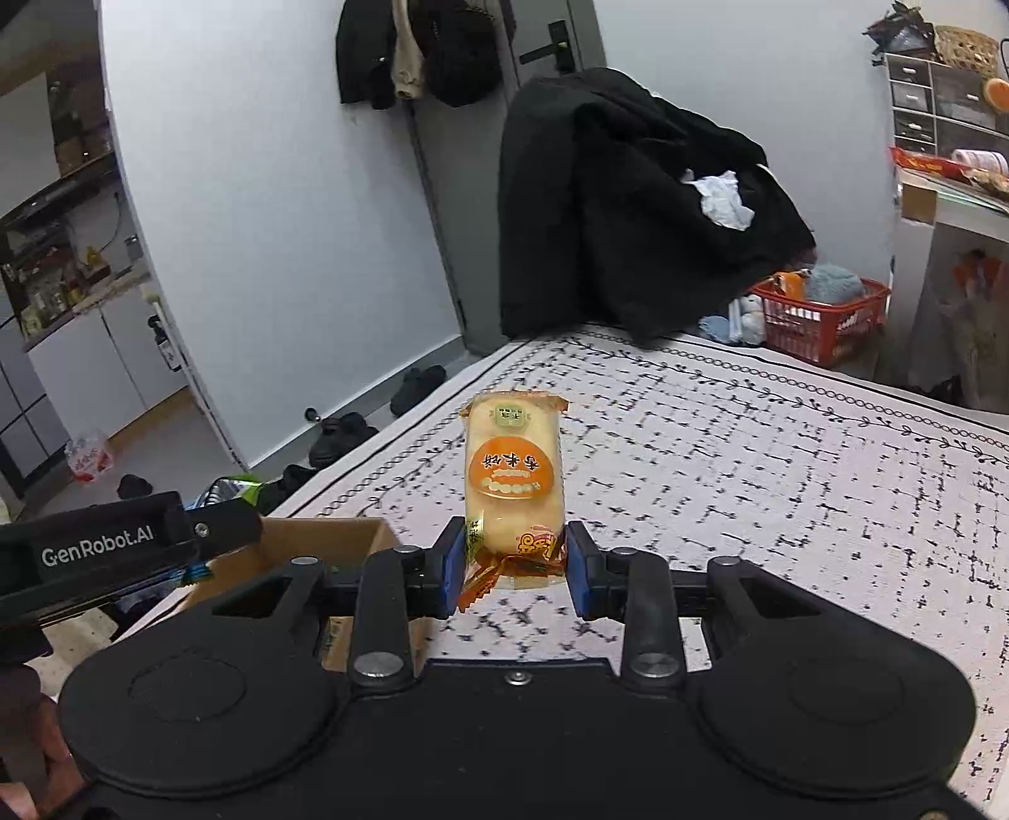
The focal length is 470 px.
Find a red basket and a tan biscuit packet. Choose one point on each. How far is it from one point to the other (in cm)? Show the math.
Red basket: at (818, 334), depth ≈ 44.8 cm
Tan biscuit packet: at (513, 431), depth ≈ 15.3 cm
Difference in the image plane ≈ 35.4 cm
Depth difference = 44.8 - 15.3 = 29.5 cm
Straight-line distance = sqrt(difference in the image plane^2 + depth difference^2) = sqrt(35.4^2 + 29.5^2) = 46.1 cm
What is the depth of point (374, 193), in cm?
130.7
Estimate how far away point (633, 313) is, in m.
0.531
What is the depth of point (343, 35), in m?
0.955
